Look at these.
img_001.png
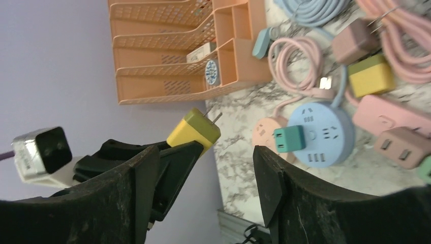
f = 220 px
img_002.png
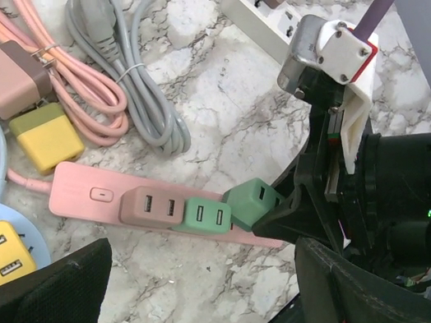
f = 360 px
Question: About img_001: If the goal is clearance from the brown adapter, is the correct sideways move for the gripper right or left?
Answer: left

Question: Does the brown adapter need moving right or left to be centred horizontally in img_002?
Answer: right

